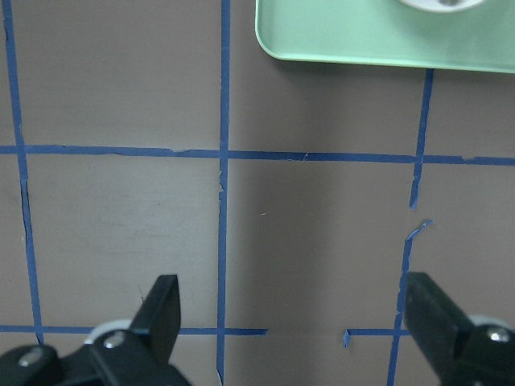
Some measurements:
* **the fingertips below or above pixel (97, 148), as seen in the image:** below
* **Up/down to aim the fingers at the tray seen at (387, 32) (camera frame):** up
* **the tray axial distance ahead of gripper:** 31 cm
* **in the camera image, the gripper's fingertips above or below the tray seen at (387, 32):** below
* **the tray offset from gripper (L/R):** 12 cm right
